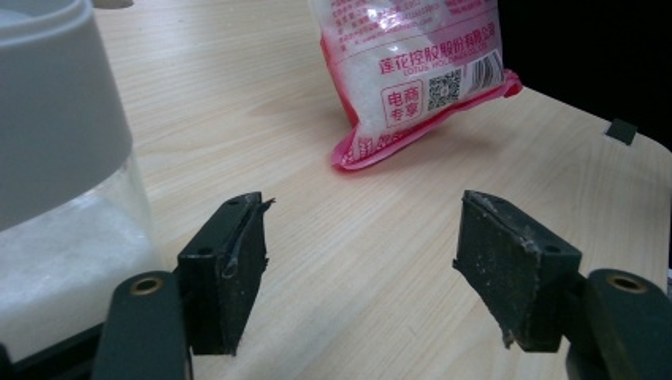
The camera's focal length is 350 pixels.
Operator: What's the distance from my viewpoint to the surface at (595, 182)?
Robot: Looks like 248 mm.
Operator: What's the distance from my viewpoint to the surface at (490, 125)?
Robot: Looks like 287 mm.
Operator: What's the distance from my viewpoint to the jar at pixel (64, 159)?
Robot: Looks like 72 mm.
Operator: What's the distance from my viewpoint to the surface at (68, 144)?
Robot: Looks like 71 mm.
